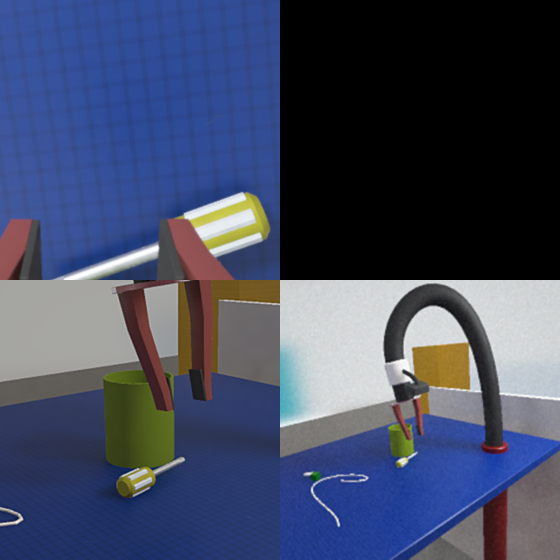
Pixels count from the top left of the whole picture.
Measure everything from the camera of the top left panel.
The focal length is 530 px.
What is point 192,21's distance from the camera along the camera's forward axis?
0.788 ft

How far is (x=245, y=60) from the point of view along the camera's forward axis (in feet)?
0.80

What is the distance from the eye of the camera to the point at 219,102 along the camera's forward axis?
24.6 centimetres

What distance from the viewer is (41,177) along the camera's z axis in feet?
0.83

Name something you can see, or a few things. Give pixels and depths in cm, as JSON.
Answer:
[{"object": "screwdriver", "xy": [210, 222], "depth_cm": 23.4}]

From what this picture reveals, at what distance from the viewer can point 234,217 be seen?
0.762 ft

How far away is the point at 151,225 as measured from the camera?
256 millimetres

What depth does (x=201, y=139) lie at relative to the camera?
0.25 meters
